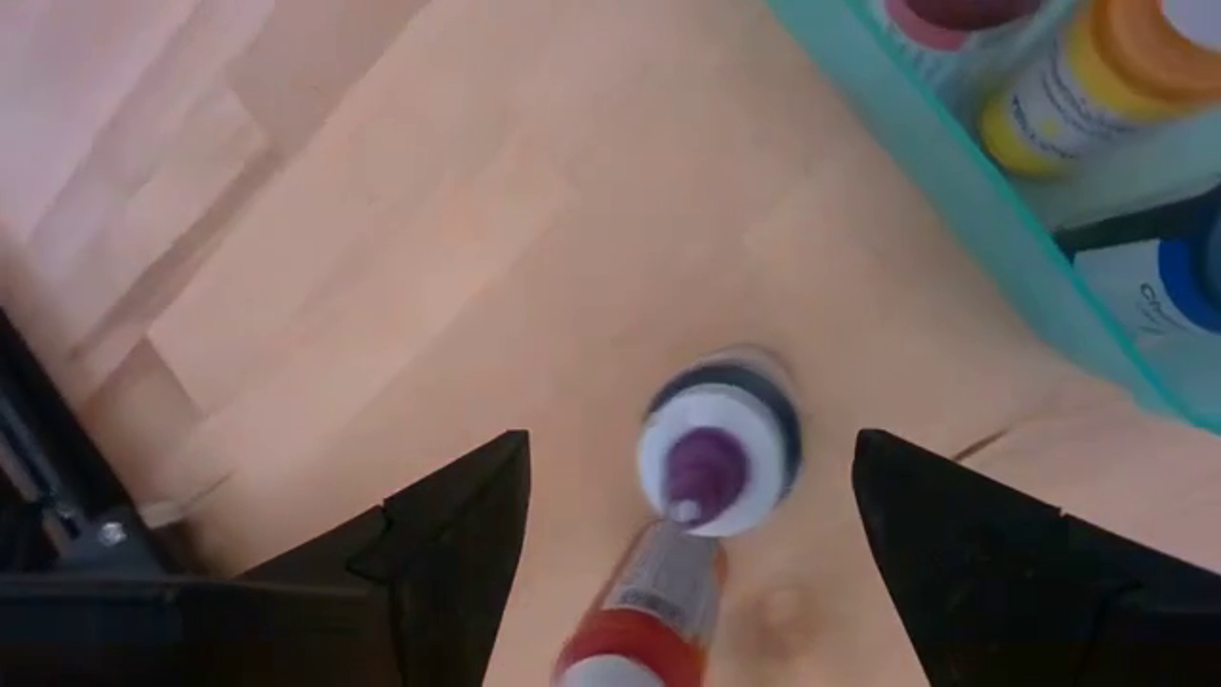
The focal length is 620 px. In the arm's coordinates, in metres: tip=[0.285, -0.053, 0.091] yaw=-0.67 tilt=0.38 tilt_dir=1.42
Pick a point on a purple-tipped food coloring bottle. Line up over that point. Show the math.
Purple-tipped food coloring bottle: pixel (716, 449)
Spot straight below the gripper: (680, 444)
Error right in the image ≈ 0.008 m
Error up in the image ≈ -0.002 m
Image right, in the arm's axes = (cos(yaw), sin(yaw)) = (cos(-0.67), sin(-0.67)) = (0.784, -0.621)
Image up, in the arm's axes = (-sin(yaw), cos(yaw)) = (0.621, 0.784)
Move = error right · image right + error up · image up = 0.008 · (0.784, -0.621) + (-0.002) · (0.621, 0.784) = (0.005, -0.007) m
Goal = tip + move = (0.285, -0.053) + (0.005, -0.007) = (0.290, -0.060) m
Length of the move = √(0.005² + (-0.007)²) = 0.009 m
Lined up before moving (within 0.02 m)? 0.009 < 0.02, so yes
